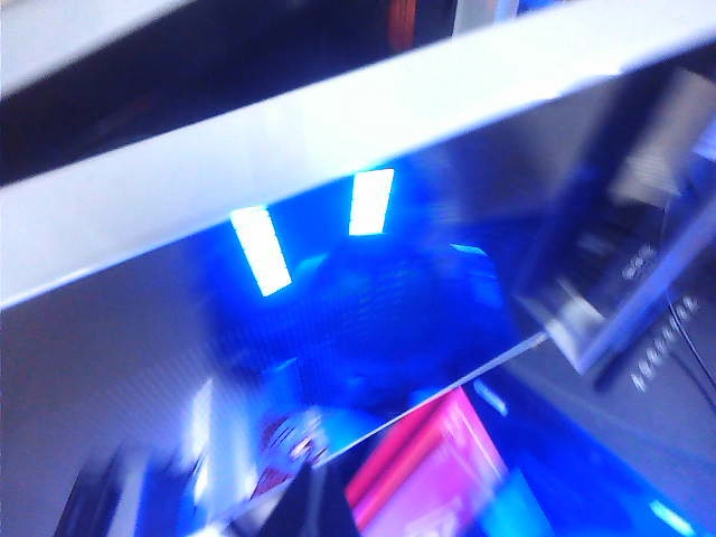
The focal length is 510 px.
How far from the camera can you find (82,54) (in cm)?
14.8

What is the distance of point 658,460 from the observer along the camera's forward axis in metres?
0.580

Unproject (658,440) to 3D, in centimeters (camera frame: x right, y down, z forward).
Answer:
(33.7, 19.8, 59.2)

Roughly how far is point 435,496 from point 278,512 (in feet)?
1.704

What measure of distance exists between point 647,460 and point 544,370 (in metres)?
0.144

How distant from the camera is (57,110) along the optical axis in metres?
0.149

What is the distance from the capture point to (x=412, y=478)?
55.5 cm

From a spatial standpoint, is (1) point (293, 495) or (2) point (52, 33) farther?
(2) point (52, 33)

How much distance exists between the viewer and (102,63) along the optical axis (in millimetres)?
153

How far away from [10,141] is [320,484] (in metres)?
0.130

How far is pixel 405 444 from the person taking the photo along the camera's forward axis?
57.0cm

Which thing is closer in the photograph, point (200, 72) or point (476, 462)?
point (200, 72)

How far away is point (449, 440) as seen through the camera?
576mm

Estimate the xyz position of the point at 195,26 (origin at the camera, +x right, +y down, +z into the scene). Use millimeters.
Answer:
(-58, -82, 172)

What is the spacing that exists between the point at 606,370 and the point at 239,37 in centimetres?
60.6

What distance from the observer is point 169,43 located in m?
0.168

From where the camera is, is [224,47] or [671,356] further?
[671,356]

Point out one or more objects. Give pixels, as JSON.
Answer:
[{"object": "door glass", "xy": [370, 324]}]
